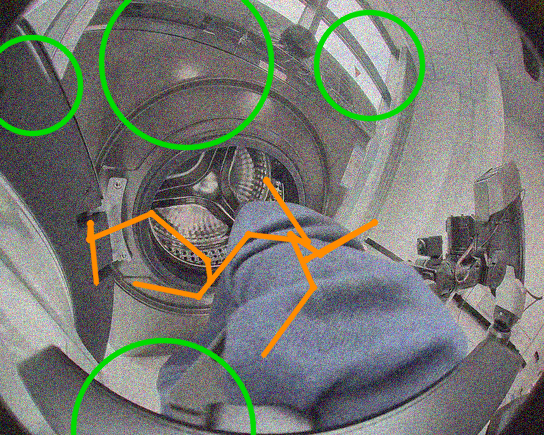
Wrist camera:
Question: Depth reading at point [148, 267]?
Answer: Somewhere near 21.7 centimetres.

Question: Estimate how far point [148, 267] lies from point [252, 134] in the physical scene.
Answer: The distance is about 27.6 centimetres.

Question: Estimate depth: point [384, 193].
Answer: It's roughly 195.3 centimetres from the lens.

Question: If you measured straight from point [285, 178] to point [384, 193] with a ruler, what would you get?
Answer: ~228.9 centimetres

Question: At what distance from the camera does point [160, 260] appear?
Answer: Around 26.4 centimetres.

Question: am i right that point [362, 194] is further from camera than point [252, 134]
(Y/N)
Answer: Y

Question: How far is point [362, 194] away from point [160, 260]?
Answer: It comes to 204.5 centimetres.

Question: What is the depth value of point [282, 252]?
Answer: Maybe 8.9 centimetres.

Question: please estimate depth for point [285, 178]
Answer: Point [285, 178] sits about 29.9 centimetres away.

